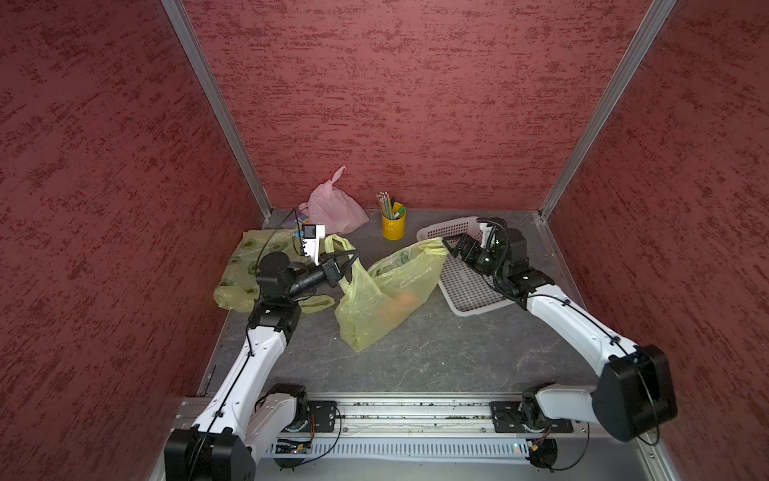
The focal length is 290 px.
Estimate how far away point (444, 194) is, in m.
1.194
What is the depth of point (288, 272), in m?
0.570
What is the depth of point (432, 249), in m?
0.779
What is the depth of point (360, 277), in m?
0.713
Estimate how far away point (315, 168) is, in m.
1.103
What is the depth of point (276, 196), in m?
1.214
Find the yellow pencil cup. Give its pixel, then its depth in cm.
(391, 229), 107.8 cm
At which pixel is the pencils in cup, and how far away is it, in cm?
(390, 208), 105.8 cm
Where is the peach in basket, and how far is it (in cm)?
(390, 311), 77.1 cm
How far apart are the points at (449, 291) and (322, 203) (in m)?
0.563
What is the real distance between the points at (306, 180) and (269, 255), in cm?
64.5
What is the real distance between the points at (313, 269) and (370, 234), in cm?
53.4
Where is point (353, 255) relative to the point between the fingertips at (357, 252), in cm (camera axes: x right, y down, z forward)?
-1.1, 0.5, -0.6
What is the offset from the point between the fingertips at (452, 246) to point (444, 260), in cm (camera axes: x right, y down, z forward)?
-2.0, 4.3, 2.5
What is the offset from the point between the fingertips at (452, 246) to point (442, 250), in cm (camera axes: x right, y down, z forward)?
-3.9, 1.0, -5.5
